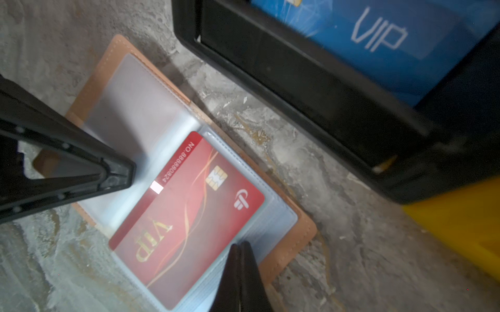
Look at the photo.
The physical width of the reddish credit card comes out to 55 millimetres.
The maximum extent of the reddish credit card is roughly 85 millimetres.
